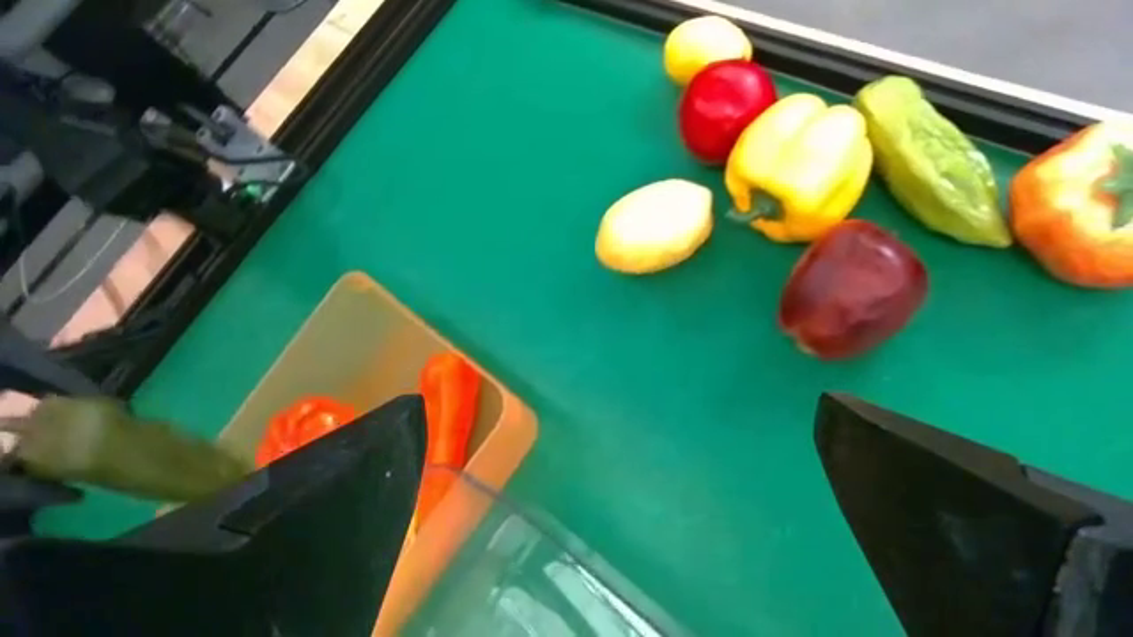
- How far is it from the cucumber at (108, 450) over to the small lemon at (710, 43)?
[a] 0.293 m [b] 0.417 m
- [b] 0.417 m
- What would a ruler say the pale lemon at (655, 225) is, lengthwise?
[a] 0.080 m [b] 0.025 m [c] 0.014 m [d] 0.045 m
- [a] 0.080 m
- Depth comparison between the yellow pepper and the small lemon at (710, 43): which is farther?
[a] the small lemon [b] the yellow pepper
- [a] the small lemon
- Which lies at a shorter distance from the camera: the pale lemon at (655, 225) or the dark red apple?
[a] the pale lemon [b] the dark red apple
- [b] the dark red apple
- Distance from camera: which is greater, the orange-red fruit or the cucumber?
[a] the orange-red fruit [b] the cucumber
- [a] the orange-red fruit
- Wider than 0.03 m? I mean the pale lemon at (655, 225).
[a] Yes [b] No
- [a] Yes
